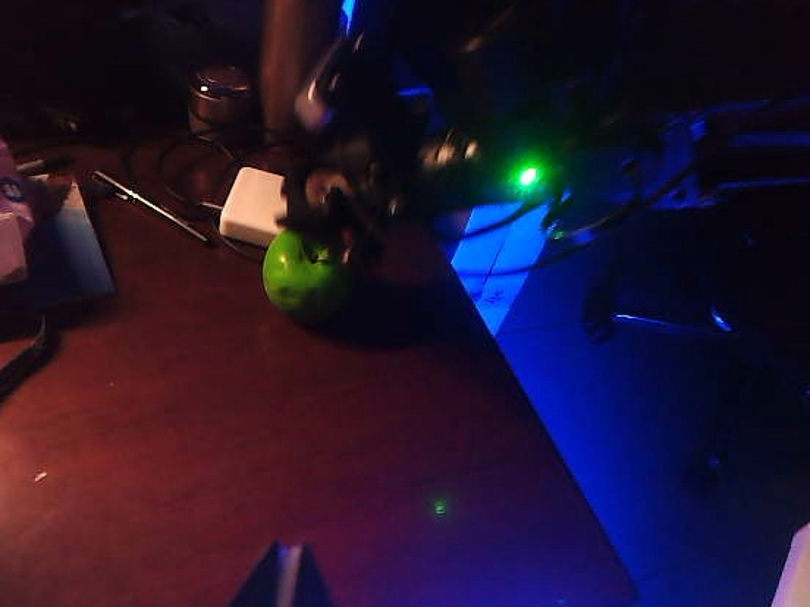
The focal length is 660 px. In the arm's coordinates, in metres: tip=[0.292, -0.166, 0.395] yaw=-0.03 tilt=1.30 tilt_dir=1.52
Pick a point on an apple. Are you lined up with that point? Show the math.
Apple: pixel (307, 277)
Going straight down, the gripper lands: below the image
Offset right in the image ≈ -0.002 m
Offset up in the image ≈ 0.342 m
Image right, in the arm's axes = (cos(yaw), sin(yaw)) = (cos(-0.03), sin(-0.03)) = (1.000, -0.030)
Image up, in the arm's axes = (-sin(yaw), cos(yaw)) = (0.030, 1.000)
Move = offset right · image right + offset up · image up = -0.002 · (1.000, -0.030) + 0.342 · (0.030, 1.000) = (0.008, 0.342) m
New position = tip + move = (0.292, -0.166) + (0.008, 0.342) = (0.300, 0.176) m
Distance to move = √(0.008² + 0.342²) = 0.342 m
Lined up (within 0.02 m)? 0.342 ≥ 0.02, so no
